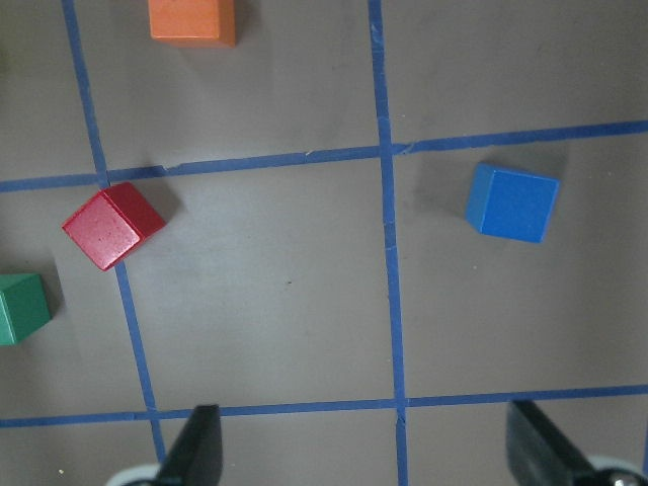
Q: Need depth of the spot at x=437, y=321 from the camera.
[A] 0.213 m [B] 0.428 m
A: B
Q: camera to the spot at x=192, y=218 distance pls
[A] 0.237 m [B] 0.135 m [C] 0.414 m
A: C
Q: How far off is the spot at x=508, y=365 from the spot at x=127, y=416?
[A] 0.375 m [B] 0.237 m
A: A
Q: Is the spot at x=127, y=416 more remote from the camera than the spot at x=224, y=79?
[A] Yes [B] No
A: A
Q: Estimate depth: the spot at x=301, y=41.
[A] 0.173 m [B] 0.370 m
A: B
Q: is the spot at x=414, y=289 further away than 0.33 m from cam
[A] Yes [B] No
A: A
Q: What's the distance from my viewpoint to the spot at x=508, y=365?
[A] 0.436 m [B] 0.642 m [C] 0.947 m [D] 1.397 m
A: A
